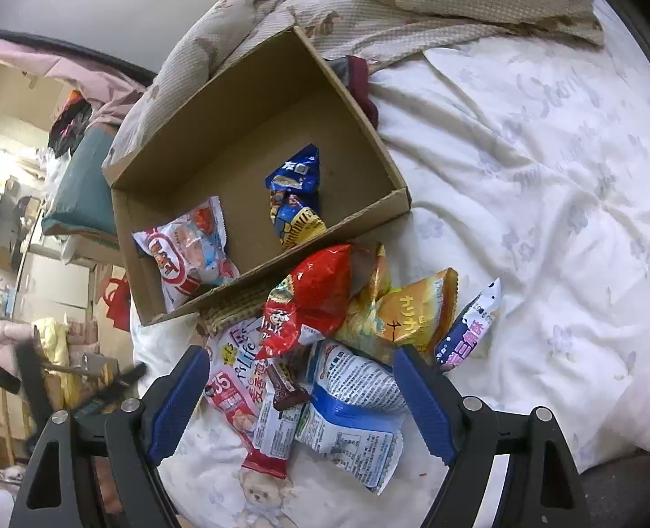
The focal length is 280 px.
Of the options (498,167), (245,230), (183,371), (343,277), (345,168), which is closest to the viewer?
(183,371)

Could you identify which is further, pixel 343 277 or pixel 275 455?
pixel 275 455

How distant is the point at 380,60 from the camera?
0.279 meters

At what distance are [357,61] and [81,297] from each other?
2.840m

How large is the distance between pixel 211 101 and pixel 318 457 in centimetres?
34.9

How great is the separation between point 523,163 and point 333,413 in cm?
24.2

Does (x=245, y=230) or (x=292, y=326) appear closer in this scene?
(x=292, y=326)

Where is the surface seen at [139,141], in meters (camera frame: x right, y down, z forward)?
(-0.351, -0.246, 0.408)

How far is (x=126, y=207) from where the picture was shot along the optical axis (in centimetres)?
26.7

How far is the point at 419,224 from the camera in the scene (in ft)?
0.738

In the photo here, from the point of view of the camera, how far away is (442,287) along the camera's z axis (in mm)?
159

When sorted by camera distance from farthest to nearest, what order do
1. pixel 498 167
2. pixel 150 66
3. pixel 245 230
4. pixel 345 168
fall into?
1. pixel 150 66
2. pixel 245 230
3. pixel 345 168
4. pixel 498 167

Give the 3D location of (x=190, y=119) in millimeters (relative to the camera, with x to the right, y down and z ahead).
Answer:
(-134, -151, 230)

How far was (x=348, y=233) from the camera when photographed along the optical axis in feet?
0.666

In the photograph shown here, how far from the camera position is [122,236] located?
0.251 m

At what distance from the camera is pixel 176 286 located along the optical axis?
0.838ft

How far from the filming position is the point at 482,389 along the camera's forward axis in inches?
6.34

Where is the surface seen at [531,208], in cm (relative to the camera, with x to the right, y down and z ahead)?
(15.8, -4.3, 16.4)

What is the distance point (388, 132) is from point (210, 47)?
38.9 cm

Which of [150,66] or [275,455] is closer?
[275,455]

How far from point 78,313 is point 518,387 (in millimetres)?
2839

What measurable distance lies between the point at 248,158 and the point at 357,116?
17.0 centimetres

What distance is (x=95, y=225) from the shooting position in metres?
0.480
